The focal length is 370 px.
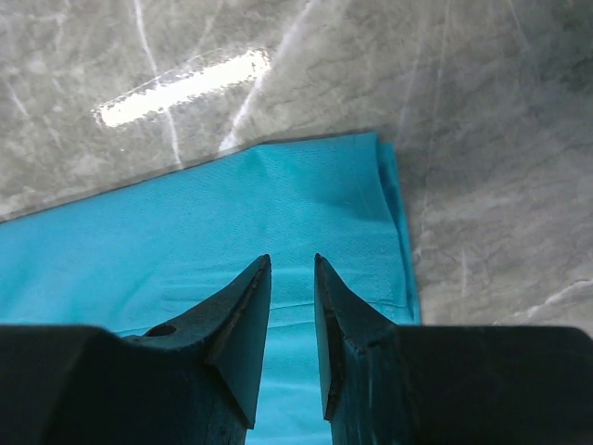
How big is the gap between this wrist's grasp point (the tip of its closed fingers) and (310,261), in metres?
0.046

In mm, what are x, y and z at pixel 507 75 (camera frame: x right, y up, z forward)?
(81, 58, 143)

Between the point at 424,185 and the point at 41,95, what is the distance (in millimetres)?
186

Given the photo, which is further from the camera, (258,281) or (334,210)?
(334,210)

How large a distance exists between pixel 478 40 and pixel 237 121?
0.341 ft

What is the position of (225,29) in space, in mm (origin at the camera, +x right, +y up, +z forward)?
(-32, 79, 149)

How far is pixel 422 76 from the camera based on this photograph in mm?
147

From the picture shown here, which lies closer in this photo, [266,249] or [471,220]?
[471,220]

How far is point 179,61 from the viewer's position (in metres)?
0.157

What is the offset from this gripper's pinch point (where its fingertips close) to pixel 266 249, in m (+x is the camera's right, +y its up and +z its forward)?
(-0.015, 0.003, 0.044)

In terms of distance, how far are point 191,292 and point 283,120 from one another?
116 mm

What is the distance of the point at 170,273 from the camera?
0.209 meters

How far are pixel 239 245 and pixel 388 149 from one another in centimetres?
9.1

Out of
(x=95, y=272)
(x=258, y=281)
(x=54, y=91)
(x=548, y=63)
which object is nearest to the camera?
(x=258, y=281)

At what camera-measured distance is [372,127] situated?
0.159 meters

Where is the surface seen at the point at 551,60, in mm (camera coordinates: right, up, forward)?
(96, 62, 139)

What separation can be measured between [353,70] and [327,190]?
5.3 cm

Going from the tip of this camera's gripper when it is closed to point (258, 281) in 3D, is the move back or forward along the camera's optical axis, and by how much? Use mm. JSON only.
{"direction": "back", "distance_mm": 30}

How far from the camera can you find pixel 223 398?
7.4 centimetres

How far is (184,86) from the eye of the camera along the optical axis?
6.35 inches

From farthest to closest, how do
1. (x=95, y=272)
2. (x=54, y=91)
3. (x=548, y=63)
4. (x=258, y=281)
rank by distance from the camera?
(x=95, y=272), (x=54, y=91), (x=548, y=63), (x=258, y=281)

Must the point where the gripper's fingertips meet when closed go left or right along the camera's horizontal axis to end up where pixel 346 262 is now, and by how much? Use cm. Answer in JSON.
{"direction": "right", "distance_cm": 2.8}

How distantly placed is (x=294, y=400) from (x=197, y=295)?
0.102 m

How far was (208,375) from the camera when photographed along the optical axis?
2.44 inches

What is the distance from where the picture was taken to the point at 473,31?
0.138m

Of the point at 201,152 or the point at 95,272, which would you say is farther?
the point at 95,272

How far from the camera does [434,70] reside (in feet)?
0.478
